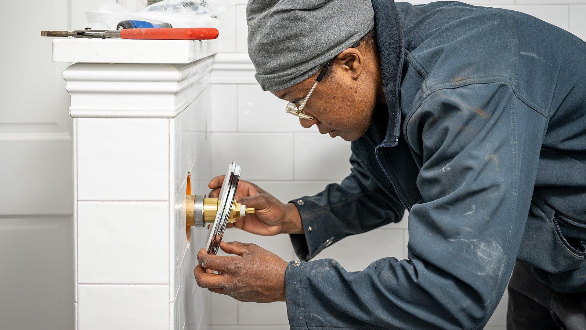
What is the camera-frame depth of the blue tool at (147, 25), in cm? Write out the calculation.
Opposite edges: (116, 26), (170, 24)
True span across the line of sight ≈ 9.5 cm
Span in pixels = √((170 − 116)² + (26 − 24)²) = 54 px
Focal length ≈ 480 px
Distance = focal length × true span / span in pixels = 480 × 9.5 / 54 = 84.4 cm
